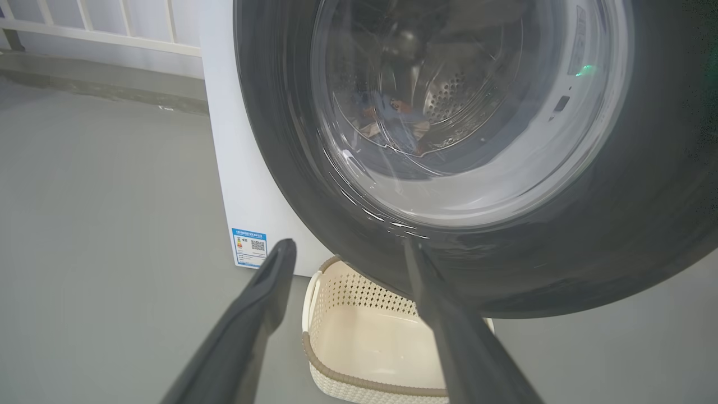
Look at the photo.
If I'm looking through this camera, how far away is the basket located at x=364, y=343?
52.1 cm
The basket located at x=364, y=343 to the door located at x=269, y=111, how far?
44.0 cm
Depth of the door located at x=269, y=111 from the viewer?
35.0 cm
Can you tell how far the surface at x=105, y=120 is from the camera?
95.9 cm
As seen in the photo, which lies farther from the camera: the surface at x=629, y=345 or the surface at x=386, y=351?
The surface at x=629, y=345
